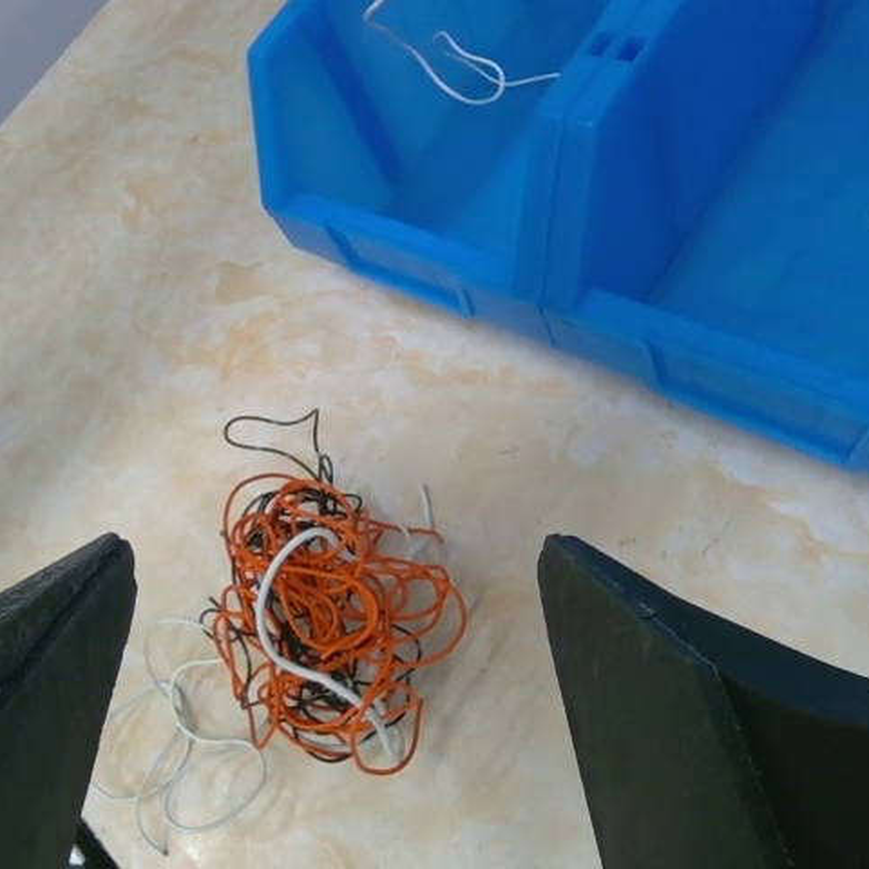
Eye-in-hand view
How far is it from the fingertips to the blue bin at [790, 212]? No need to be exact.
~27 centimetres

